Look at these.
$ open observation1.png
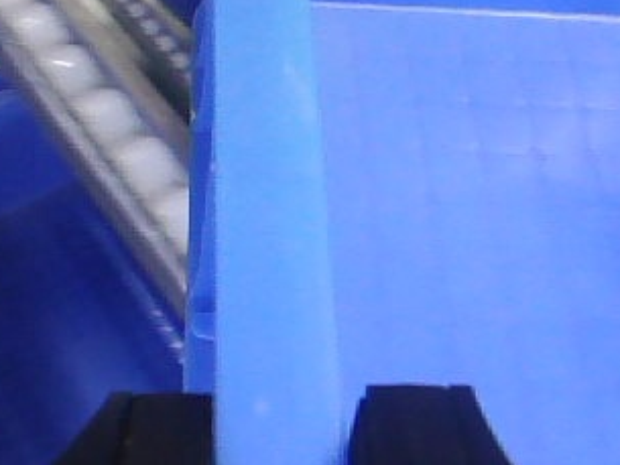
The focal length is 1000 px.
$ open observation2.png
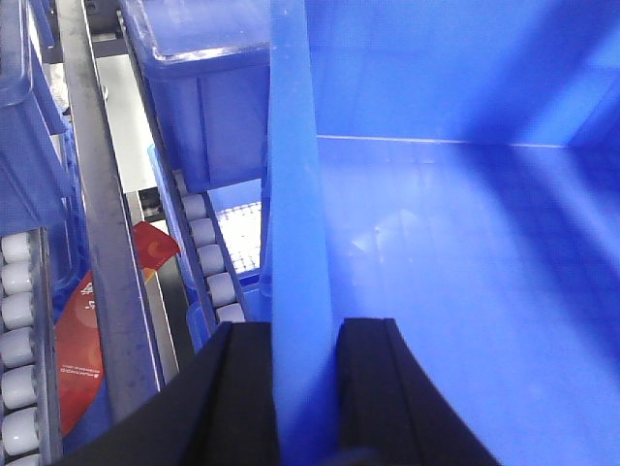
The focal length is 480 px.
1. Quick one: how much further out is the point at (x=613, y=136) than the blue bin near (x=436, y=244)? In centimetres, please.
5.5 centimeters.
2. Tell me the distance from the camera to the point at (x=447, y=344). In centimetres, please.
28.8 centimeters.
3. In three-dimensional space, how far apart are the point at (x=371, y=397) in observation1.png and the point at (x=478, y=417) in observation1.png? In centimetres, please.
1.1 centimeters.
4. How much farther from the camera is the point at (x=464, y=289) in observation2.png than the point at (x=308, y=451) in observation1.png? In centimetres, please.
20.3 centimeters.
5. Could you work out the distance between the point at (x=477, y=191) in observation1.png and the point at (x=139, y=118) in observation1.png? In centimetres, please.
23.2 centimeters.
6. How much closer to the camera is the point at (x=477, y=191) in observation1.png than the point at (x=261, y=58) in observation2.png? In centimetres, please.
5.1 centimeters.
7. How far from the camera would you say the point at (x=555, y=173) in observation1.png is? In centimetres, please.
33.7 centimeters.
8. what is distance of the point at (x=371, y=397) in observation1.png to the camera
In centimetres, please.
10.8 centimeters.
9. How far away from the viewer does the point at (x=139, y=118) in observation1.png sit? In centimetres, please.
50.6 centimeters.
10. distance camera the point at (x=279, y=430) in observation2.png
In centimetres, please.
9.1 centimeters.
